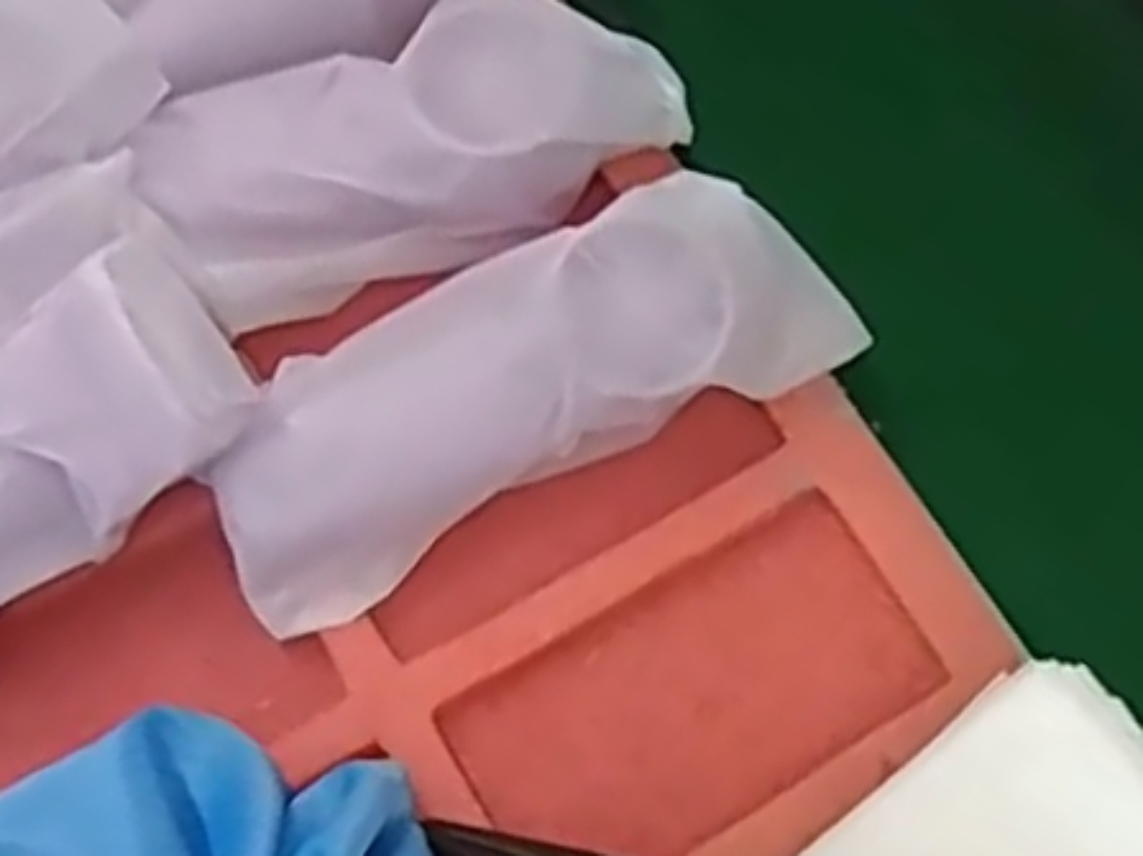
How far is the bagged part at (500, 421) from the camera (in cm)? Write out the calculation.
Opposite edges: (224, 538), (798, 245)
Actual size ≈ 18.6 cm
Size in the image = √((798 - 224)² + (538 - 245)²) = 644 px
Focal length ≈ 1440 px
Depth = focal length × actual size / size in the image = 1440 × 18.6 / 644 = 41.6 cm
